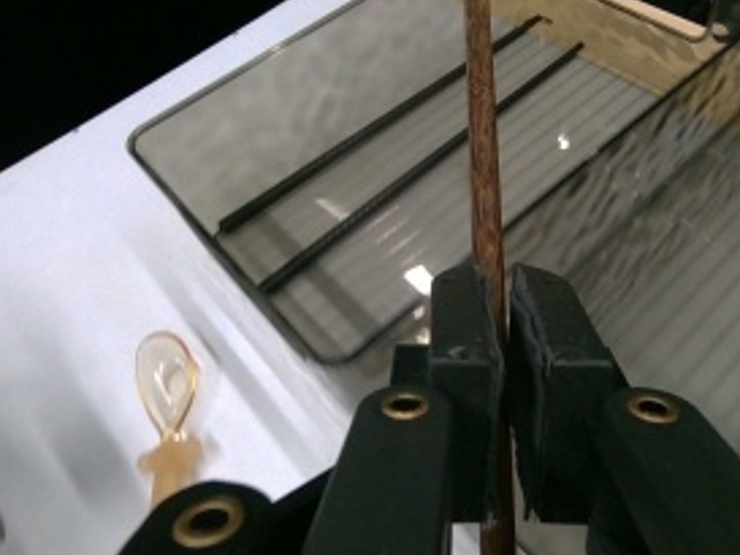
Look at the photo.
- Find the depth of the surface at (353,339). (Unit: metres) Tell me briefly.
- About 0.273 m.
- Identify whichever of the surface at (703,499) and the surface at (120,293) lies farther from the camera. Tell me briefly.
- My answer is the surface at (120,293).
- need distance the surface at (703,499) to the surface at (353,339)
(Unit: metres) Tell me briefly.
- Roughly 0.225 m.
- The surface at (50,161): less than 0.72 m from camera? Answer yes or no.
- yes
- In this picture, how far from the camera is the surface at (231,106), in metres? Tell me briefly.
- Estimated at 0.284 m.
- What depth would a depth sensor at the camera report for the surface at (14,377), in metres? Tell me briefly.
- 0.305 m from the camera.
